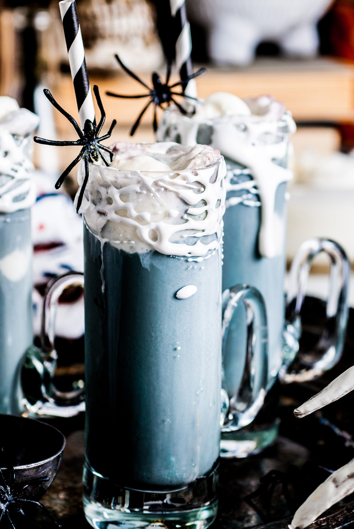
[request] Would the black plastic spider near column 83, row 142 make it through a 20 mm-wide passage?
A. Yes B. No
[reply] B
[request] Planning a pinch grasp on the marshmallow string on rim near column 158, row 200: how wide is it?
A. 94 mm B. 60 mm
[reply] B
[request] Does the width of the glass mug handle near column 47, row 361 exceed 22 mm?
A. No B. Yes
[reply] B
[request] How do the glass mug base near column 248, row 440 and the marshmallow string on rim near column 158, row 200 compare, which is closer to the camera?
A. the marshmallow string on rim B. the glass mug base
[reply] A
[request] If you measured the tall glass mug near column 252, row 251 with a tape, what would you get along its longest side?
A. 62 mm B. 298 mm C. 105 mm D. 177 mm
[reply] D
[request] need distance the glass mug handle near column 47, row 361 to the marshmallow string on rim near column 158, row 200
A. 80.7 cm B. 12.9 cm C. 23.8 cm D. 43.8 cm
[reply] B
